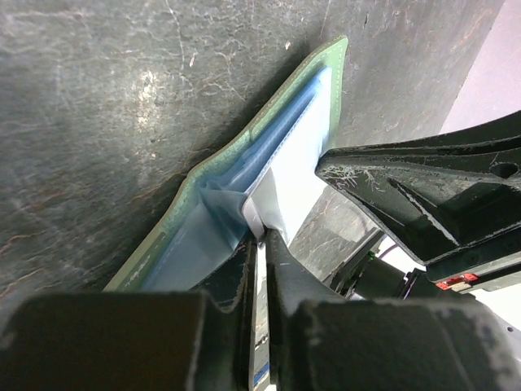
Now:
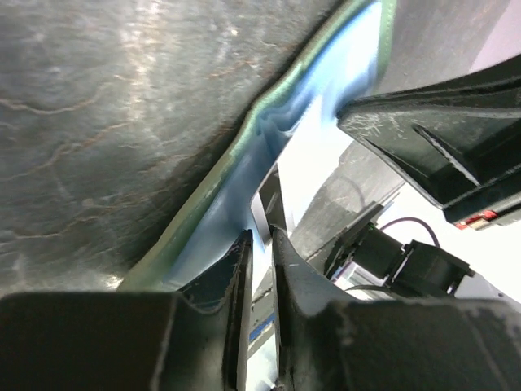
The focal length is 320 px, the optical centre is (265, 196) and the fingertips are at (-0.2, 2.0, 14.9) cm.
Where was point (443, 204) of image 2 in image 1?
[424, 261]
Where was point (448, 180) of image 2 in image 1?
[429, 236]
